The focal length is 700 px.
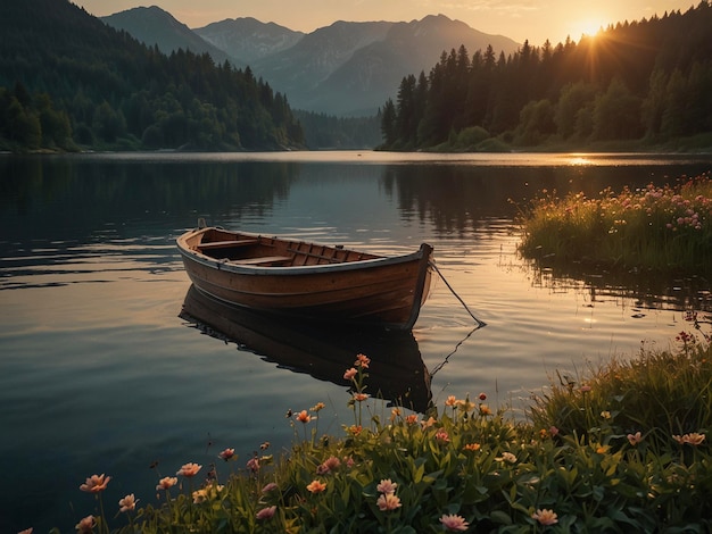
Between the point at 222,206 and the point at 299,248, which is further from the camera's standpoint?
the point at 222,206

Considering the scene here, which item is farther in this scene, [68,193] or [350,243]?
[68,193]

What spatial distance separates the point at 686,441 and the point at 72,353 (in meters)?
10.7

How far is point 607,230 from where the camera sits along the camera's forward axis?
21.3 meters

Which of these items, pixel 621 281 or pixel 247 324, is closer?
pixel 247 324

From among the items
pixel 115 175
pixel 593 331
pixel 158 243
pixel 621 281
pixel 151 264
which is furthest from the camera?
pixel 115 175

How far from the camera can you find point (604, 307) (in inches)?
612

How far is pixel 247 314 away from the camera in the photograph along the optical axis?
15891 millimetres

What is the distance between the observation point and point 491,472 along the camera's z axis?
528cm

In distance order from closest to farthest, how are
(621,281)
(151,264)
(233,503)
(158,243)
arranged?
1. (233,503)
2. (621,281)
3. (151,264)
4. (158,243)

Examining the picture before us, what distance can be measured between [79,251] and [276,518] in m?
23.0

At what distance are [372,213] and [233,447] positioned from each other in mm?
33161

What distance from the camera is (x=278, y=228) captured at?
3453 cm

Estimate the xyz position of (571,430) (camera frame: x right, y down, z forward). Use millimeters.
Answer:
(2149, 1628, 7008)

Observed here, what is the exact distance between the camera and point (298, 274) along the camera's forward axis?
13844mm

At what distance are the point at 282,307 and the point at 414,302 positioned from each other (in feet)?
9.87

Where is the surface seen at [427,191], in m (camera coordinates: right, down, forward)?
(5.44, -5.79, 53.78)

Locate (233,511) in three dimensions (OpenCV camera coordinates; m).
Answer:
(-0.89, 1.78, 5.12)

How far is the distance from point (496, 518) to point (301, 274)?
9316mm

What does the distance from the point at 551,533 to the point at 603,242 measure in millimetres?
17402

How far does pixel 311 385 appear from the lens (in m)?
11.0

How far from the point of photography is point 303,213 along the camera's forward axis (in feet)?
138

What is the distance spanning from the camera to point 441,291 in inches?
715
